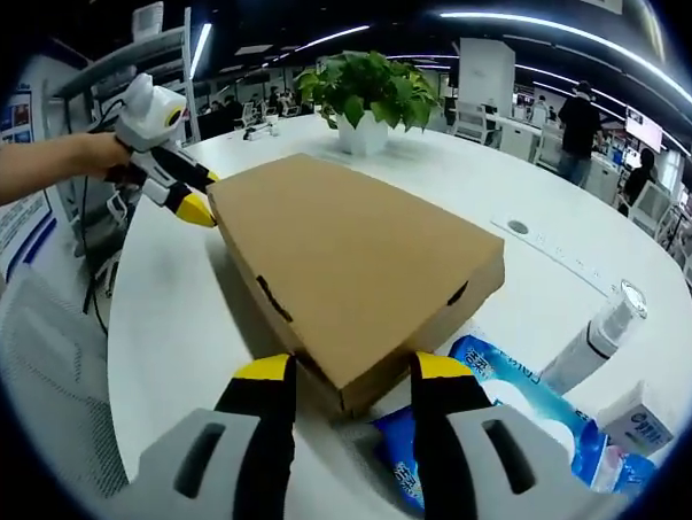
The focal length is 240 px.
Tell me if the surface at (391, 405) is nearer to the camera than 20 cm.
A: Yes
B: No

A: Yes

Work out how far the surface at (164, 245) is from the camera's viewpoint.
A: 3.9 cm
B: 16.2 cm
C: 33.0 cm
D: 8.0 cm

C: 33.0 cm

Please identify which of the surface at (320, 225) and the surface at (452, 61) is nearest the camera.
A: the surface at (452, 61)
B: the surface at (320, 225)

B: the surface at (320, 225)

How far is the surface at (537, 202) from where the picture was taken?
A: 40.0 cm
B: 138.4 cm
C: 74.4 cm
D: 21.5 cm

A: 40.0 cm

